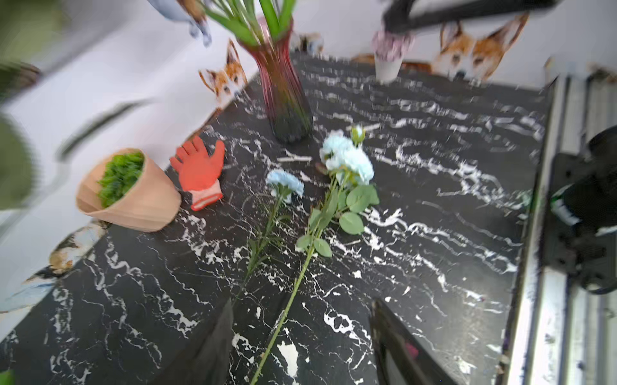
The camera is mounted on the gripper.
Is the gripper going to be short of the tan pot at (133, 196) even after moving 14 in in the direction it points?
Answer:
no
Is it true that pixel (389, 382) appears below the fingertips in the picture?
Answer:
yes
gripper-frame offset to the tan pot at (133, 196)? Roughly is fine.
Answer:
11 in to the left / 4 in down / 10 in forward
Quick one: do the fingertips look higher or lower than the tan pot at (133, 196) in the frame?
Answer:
lower
